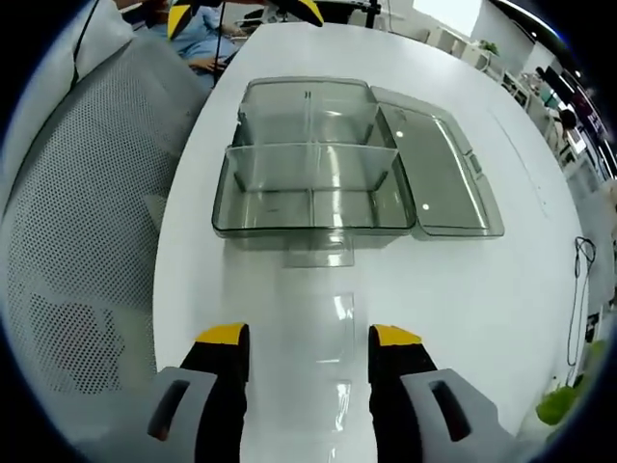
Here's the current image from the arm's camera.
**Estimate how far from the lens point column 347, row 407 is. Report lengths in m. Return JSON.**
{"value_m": 0.108}

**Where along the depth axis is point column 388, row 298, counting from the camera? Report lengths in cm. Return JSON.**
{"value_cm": 13.6}

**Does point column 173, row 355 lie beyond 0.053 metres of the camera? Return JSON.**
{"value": true}

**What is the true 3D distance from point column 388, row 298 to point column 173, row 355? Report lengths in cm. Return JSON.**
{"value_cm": 17.4}

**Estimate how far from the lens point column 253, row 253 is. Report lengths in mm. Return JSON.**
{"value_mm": 144}

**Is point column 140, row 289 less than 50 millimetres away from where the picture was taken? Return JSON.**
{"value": false}

